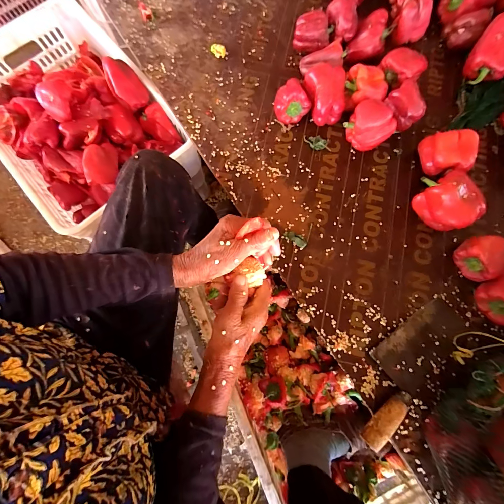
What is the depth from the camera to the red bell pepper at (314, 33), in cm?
53.2
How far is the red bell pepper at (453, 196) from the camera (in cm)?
44.1
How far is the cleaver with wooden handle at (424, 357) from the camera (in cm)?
40.1
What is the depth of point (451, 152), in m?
0.435
